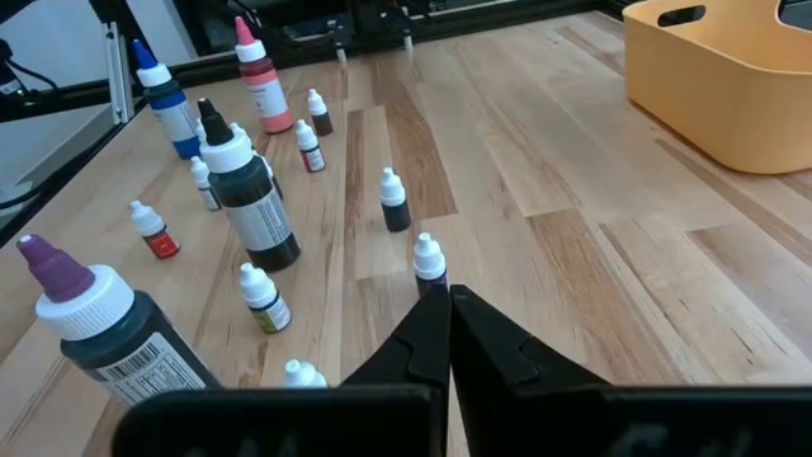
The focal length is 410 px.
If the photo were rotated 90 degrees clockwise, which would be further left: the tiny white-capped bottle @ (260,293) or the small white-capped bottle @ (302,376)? The small white-capped bottle
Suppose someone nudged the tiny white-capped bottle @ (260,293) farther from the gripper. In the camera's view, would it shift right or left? Left
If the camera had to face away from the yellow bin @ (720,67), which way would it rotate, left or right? Left
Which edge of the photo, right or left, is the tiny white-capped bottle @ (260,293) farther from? Right
